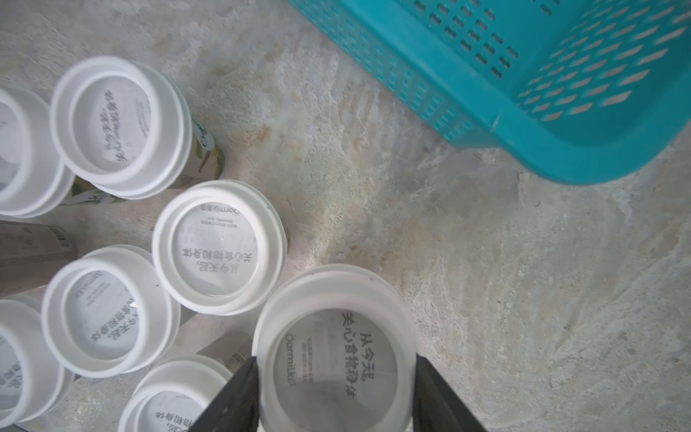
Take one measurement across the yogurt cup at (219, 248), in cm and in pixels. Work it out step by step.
Real size ≈ 7.2 cm
Edge pixels: (158, 271), (282, 225)
Size in the image = √((282 − 158)² + (271 − 225)²) = 132 px
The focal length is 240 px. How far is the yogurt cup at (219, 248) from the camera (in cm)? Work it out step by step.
Distance from the camera = focal length × real size / size in the image = 240 × 7.2 / 132 = 13.1 cm
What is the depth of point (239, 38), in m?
0.204
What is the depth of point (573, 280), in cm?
19.3
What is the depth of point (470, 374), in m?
0.201
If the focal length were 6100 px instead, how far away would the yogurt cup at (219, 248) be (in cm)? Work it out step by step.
Distance from the camera = focal length × real size / size in the image = 6100 × 7.2 / 132 = 332.7 cm
